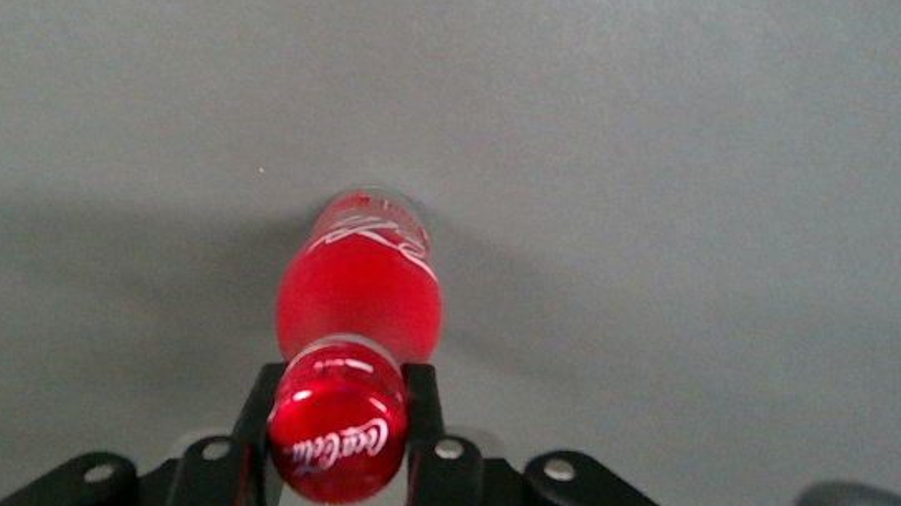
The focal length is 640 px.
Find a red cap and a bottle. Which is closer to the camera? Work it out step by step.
Red cap: pixel (341, 415), depth ≈ 12.2 cm
Bottle: pixel (359, 300), depth ≈ 17.0 cm
Compare the depths: 12.2 < 17.0
Closer to the camera: red cap
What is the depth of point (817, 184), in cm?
30.1
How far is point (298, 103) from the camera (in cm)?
30.1
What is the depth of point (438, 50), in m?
0.30
